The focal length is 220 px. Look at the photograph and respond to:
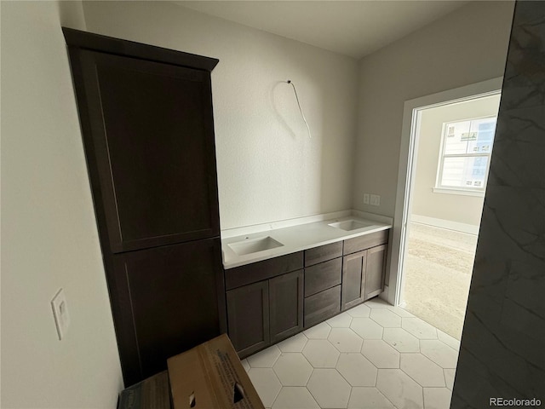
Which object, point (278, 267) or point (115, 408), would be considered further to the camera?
point (278, 267)

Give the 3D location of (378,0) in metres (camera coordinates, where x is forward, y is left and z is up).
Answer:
(1.58, -0.75, 1.44)

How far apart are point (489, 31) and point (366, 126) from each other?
1.09 m

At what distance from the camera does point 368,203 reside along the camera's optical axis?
254cm

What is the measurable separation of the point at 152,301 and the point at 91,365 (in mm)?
465

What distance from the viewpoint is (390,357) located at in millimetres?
1740

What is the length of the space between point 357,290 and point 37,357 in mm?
2260

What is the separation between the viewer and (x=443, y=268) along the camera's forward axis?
3094 mm

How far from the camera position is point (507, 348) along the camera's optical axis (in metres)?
0.66

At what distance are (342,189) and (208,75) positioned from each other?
192 centimetres

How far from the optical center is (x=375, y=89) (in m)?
2.35

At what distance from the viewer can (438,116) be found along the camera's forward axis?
478 centimetres

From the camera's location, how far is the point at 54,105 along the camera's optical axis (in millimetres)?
777

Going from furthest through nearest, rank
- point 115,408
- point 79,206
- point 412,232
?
point 412,232 → point 115,408 → point 79,206

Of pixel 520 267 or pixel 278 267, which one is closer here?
pixel 520 267

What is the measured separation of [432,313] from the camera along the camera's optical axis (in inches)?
89.0

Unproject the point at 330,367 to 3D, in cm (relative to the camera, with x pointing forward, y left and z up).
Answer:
(167, -43, -121)

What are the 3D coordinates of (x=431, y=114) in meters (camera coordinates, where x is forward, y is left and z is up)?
(4.88, -3.46, 1.95)

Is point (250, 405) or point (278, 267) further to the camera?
point (278, 267)

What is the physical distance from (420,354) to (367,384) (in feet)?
1.89

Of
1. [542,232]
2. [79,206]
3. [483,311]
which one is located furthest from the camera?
[79,206]

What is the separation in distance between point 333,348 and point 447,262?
2.51 metres

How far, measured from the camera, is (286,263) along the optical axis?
1.72 m
